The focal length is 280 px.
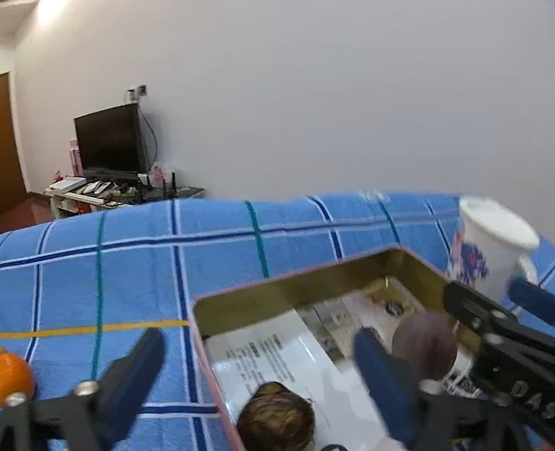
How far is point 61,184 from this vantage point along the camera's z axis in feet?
5.526

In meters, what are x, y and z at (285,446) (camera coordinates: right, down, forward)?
(0.006, 0.112, 0.108)

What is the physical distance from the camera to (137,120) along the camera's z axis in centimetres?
139.5

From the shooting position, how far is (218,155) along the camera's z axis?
142.2 centimetres

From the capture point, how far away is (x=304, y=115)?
116.1 cm

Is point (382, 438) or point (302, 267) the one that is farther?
point (302, 267)

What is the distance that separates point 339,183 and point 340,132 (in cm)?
23.0

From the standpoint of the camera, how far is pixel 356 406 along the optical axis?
147 mm

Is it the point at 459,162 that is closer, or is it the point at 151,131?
the point at 459,162

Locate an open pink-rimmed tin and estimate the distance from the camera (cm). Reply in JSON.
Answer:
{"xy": [221, 306], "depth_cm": 18.6}

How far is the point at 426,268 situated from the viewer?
222 mm

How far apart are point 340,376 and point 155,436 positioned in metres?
0.131

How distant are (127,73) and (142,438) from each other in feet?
6.463

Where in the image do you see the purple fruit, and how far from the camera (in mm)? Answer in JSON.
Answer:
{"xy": [426, 349], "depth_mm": 139}

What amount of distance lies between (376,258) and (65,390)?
0.290 metres

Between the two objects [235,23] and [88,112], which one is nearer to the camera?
[235,23]

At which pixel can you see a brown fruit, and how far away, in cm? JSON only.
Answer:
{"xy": [277, 421], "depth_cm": 11.5}

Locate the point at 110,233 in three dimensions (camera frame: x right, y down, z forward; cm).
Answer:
(-16.6, 0.4, 24.0)

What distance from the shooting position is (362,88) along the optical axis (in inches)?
39.84

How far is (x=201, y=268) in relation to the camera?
242 mm
